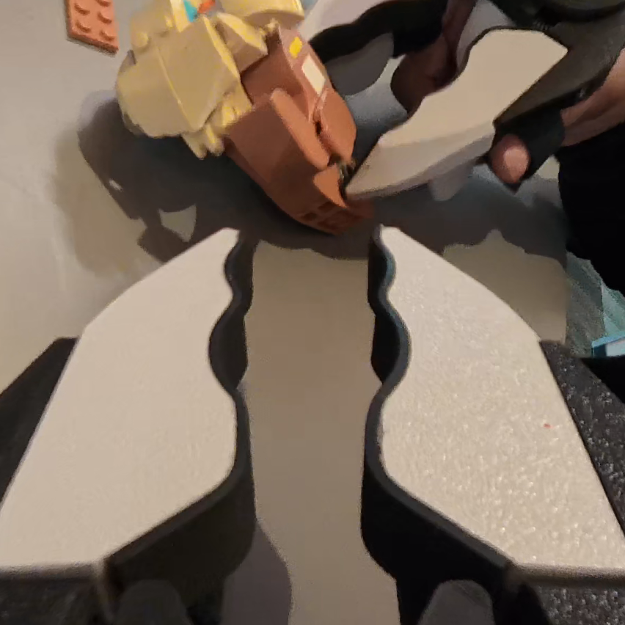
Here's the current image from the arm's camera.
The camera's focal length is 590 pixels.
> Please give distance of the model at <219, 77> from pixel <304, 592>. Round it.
About 14 centimeters.
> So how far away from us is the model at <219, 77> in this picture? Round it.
About 15 centimeters.
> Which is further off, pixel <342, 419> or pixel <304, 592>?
Pixel <342, 419>.
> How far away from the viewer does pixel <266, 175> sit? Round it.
About 18 centimeters.
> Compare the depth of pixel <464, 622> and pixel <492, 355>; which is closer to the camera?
Pixel <464, 622>.
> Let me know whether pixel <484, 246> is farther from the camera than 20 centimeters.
Yes.
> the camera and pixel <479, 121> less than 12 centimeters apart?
No.
